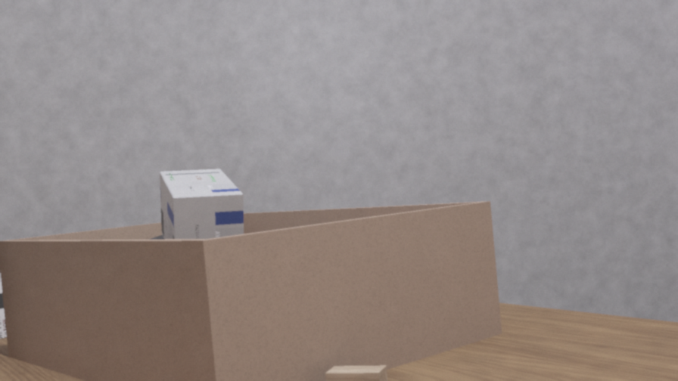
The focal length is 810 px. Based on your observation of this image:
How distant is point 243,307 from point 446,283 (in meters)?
0.207

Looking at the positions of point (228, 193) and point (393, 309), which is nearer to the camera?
point (393, 309)

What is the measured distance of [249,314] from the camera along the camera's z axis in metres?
0.549

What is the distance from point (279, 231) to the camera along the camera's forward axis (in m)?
0.570

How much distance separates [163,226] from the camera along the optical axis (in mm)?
828

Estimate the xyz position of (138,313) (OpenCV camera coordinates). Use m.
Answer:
(-0.150, 0.092, 0.605)

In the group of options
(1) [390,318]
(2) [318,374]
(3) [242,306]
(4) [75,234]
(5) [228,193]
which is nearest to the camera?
(3) [242,306]

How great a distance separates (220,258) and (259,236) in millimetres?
35

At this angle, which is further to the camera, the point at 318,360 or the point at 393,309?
the point at 393,309

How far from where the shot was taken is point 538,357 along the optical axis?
62.8 cm

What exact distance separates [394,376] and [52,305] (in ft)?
1.075

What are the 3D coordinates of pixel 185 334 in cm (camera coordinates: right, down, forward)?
(-10.5, 9.9, 55.5)

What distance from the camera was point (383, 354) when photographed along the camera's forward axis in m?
0.630

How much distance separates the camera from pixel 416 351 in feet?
2.146

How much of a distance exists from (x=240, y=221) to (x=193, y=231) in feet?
0.145

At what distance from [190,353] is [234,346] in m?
0.034

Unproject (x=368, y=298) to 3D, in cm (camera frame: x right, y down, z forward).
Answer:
(2.2, 8.4, 62.2)

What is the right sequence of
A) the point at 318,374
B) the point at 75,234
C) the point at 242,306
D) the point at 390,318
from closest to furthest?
1. the point at 242,306
2. the point at 318,374
3. the point at 390,318
4. the point at 75,234

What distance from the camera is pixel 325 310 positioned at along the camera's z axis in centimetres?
59.3

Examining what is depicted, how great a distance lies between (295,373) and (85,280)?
0.213m

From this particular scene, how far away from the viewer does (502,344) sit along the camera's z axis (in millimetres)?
684

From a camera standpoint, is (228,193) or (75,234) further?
(75,234)

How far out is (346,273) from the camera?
0.609m
